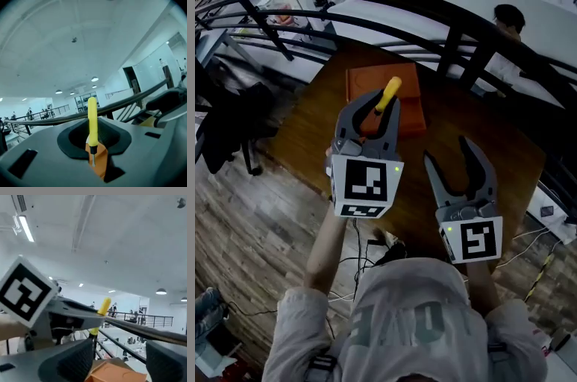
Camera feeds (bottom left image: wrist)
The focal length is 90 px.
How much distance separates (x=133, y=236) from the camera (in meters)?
2.48

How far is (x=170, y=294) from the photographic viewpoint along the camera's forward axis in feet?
15.81

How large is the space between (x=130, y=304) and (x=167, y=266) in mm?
3100

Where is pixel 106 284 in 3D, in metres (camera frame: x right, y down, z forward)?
(0.602, -0.209, 4.396)

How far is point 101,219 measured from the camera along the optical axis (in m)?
2.22

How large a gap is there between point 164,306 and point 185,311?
155.0 cm

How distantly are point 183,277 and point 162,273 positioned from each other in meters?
1.23

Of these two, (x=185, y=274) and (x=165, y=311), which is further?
(x=165, y=311)

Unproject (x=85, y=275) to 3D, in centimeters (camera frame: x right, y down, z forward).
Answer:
(-33.2, -54.3, 419.7)

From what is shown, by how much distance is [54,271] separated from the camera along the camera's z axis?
159.00 inches

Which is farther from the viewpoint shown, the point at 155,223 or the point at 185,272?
the point at 185,272

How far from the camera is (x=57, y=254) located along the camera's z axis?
12.863ft

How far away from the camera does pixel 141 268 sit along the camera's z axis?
4.02 m

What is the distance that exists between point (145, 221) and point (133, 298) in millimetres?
4414

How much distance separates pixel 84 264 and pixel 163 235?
3.14 metres

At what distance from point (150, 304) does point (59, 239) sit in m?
5.55

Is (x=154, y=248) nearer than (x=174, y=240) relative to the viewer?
No

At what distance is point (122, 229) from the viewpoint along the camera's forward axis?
2.37 m

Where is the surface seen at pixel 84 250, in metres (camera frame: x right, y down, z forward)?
(-0.418, -1.517, 3.824)

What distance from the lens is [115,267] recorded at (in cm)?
426.5

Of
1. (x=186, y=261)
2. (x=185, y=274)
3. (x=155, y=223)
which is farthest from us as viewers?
(x=185, y=274)

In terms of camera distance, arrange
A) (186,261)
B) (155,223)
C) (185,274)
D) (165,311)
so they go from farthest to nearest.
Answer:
(165,311)
(185,274)
(186,261)
(155,223)

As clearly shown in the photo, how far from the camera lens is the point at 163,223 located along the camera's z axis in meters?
1.69
